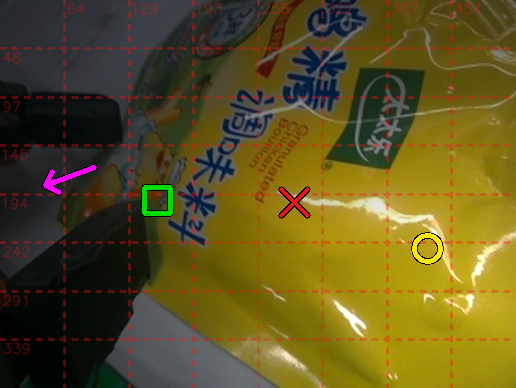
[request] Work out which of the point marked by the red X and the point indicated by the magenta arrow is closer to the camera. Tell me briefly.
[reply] The point marked by the red X, I think.
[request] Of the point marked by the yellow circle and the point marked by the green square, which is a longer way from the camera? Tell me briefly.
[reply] Farther: the point marked by the green square
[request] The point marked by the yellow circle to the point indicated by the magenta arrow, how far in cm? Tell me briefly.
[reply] Looks like 21.1 cm.
